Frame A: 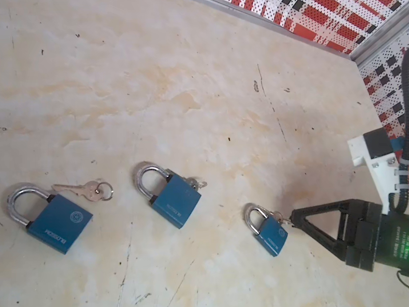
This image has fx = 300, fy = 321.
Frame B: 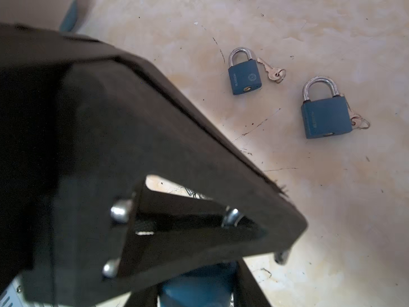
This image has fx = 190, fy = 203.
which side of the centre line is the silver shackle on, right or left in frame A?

Left.

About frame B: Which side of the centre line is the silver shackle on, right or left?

Right.

